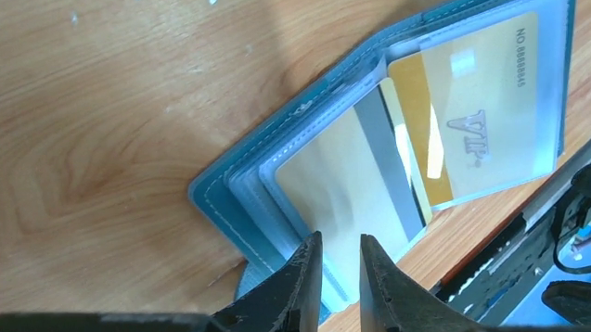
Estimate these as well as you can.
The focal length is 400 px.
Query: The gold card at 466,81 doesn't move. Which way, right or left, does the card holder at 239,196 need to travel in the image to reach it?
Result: right
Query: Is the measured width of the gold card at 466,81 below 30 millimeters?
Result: no
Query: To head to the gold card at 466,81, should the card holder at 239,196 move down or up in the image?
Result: up
